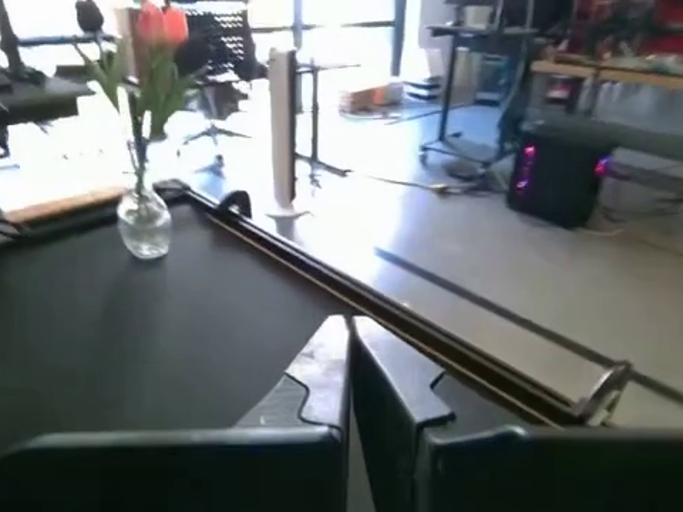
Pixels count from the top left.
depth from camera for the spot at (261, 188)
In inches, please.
127.1
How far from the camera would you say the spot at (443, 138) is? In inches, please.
163.1
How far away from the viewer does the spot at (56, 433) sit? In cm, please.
39.8
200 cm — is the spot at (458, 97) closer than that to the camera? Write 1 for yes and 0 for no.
0
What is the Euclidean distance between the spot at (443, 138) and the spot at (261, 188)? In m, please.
1.809
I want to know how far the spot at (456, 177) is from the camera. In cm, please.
367.4
